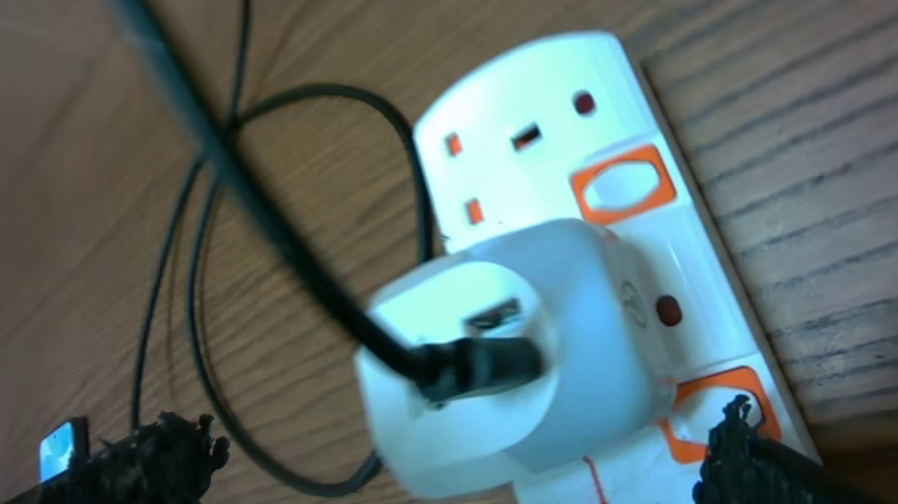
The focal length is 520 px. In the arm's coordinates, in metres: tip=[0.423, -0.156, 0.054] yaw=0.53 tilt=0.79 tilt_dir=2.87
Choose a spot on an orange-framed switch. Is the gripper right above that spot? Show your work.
Orange-framed switch: at (624, 187)
Spot straight below the gripper: (473, 439)
Error right in the image ≈ 0.019 m
Error up in the image ≈ 0.054 m
Image right, in the arm's axes = (cos(yaw), sin(yaw)) = (cos(0.53), sin(0.53)) = (0.863, 0.506)
Image up, in the arm's axes = (-sin(yaw), cos(yaw)) = (-0.506, 0.863)
Move = error right * image right + error up * image up = 0.019 * (0.863, 0.506) + 0.054 * (-0.506, 0.863) = (-0.011, 0.056) m
Target = tip + move = (0.423, -0.156) + (-0.011, 0.056) = (0.412, -0.100) m
Distance to move = sqrt((-0.011)^2 + 0.056^2) = 0.057 m
Lined up (within 0.02 m)? 0.057 >= 0.02, so no
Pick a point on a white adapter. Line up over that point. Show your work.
White adapter: at (600, 346)
Spot straight below the gripper: (473, 439)
Error right in the image ≈ 0.025 m
Error up in the image ≈ 0.018 m
Image right, in the arm's axes = (cos(yaw), sin(yaw)) = (cos(0.53), sin(0.53)) = (0.863, 0.506)
Image up, in the arm's axes = (-sin(yaw), cos(yaw)) = (-0.506, 0.863)
Move = error right * image right + error up * image up = 0.025 * (0.863, 0.506) + 0.018 * (-0.506, 0.863) = (0.012, 0.028) m
Target = tip + move = (0.423, -0.156) + (0.012, 0.028) = (0.435, -0.128) m
Distance to move = sqrt(0.012^2 + 0.028^2) = 0.030 m
Lined up before the move (within 0.02 m)? 0.030 >= 0.02, so no
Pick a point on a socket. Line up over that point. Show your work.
Socket: at (592, 118)
Spot straight below the gripper: (473, 439)
Error right in the image ≈ 0.012 m
Error up in the image ≈ 0.073 m
Image right, in the arm's axes = (cos(yaw), sin(yaw)) = (cos(0.53), sin(0.53)) = (0.863, 0.506)
Image up, in the arm's axes = (-sin(yaw), cos(yaw)) = (-0.506, 0.863)
Move = error right * image right + error up * image up = 0.012 * (0.863, 0.506) + 0.073 * (-0.506, 0.863) = (-0.027, 0.069) m
Target = tip + move = (0.423, -0.156) + (-0.027, 0.069) = (0.396, -0.087) m
Distance to move = sqrt((-0.027)^2 + 0.069^2) = 0.074 m
Lined up before the move (within 0.02 m)? 0.074 >= 0.02, so no
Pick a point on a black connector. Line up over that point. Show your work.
Black connector: at (481, 362)
Spot straight below the gripper: (473, 439)
Error right in the image ≈ 0.013 m
Error up in the image ≈ 0.017 m
Image right, in the arm's axes = (cos(yaw), sin(yaw)) = (cos(0.53), sin(0.53)) = (0.863, 0.506)
Image up, in the arm's axes = (-sin(yaw), cos(yaw)) = (-0.506, 0.863)
Move = error right * image right + error up * image up = 0.013 * (0.863, 0.506) + 0.017 * (-0.506, 0.863) = (0.003, 0.021) m
Target = tip + move = (0.423, -0.156) + (0.003, 0.021) = (0.426, -0.135) m
Distance to move = sqrt(0.003^2 + 0.021^2) = 0.021 m
Lined up before the move (within 0.02 m)? 0.021 >= 0.02, so no
